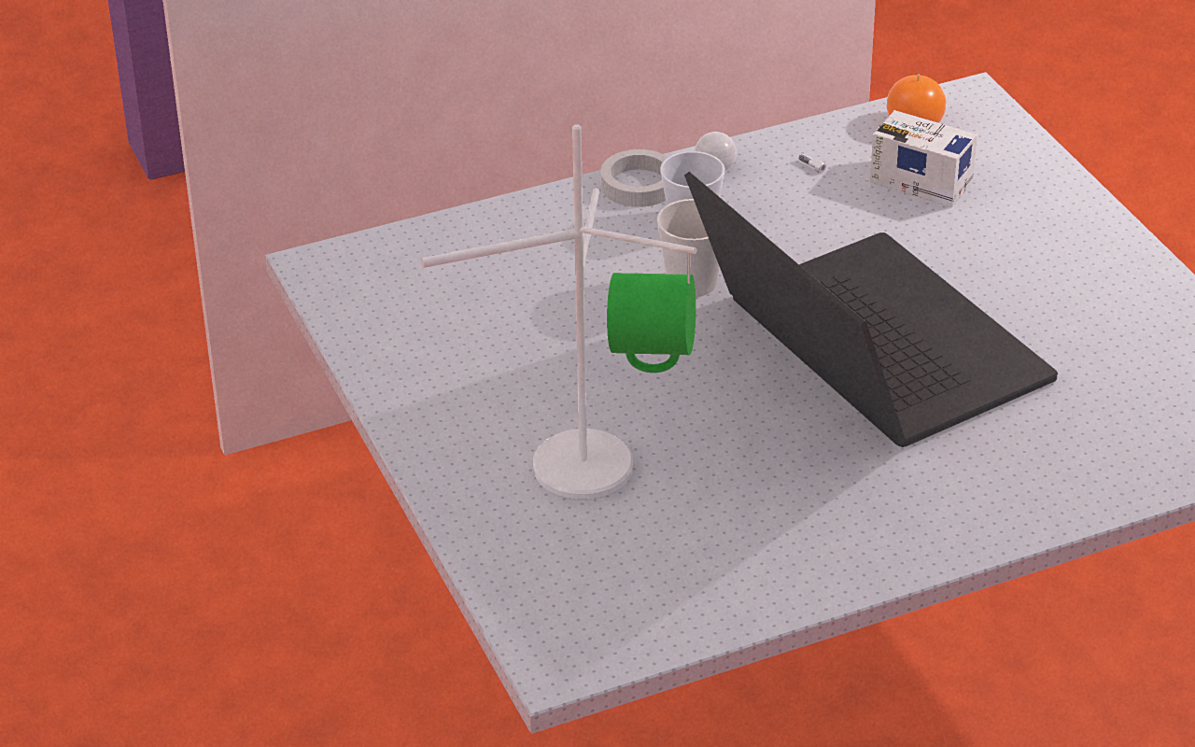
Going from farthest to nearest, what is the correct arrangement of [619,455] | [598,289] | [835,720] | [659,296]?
[835,720]
[598,289]
[619,455]
[659,296]

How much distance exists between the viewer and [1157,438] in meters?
3.194

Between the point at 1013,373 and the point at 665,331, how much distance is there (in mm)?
593

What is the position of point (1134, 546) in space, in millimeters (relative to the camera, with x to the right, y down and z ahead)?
(791, 255, 3947)

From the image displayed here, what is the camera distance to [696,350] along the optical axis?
131.40 inches

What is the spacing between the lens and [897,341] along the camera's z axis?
3.326m

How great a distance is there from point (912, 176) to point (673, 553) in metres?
0.783

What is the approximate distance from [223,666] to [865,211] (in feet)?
3.617

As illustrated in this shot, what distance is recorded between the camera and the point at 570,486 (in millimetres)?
3118

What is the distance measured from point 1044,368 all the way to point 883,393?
0.279 metres

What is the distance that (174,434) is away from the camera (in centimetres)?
417.4

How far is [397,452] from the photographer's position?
319.0 centimetres

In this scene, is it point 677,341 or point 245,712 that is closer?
point 677,341

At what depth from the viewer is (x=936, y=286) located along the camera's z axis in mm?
3417

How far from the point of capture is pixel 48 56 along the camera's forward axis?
5052 millimetres

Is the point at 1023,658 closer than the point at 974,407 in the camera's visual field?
No

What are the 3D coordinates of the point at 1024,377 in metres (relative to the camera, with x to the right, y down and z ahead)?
(0.521, 0.005, 3.269)
